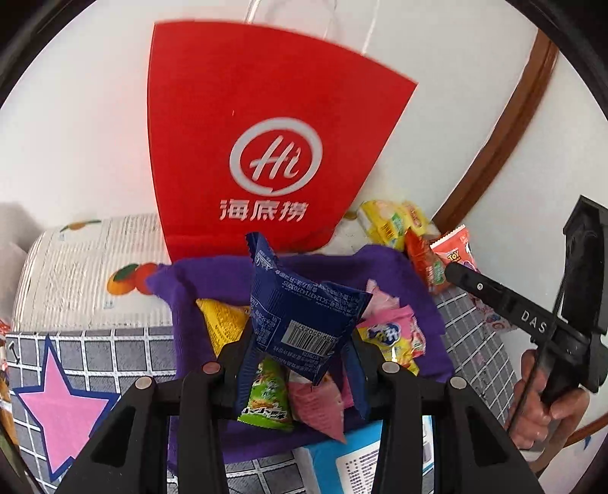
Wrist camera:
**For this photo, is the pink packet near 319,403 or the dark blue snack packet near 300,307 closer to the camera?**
Weighing the pink packet near 319,403 against the dark blue snack packet near 300,307 for camera distance, the nearer is the dark blue snack packet.

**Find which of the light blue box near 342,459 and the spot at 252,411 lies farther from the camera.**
Depth comparison of the light blue box near 342,459 and the spot at 252,411: the farther is the spot at 252,411.

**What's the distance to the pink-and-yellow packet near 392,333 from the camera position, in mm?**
The distance between the lens and the pink-and-yellow packet near 392,333 is 225 mm.

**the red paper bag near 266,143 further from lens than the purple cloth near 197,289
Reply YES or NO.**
NO.

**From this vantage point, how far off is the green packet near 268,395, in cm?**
Looking through the camera, the green packet near 268,395 is about 16.8 cm away.

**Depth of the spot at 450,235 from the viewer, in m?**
The range from the camera to the spot at 450,235 is 0.176 m.

